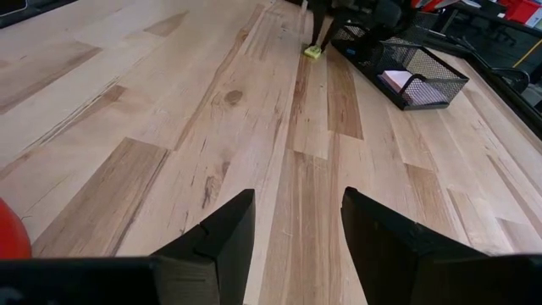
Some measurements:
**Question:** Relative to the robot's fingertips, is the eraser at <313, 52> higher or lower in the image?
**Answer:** higher

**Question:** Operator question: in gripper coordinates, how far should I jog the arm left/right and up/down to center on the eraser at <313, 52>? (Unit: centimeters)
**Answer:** 4.9 centimeters to the right, 5.3 centimeters up

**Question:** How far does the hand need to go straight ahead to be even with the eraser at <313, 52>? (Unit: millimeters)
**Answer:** 379 millimeters

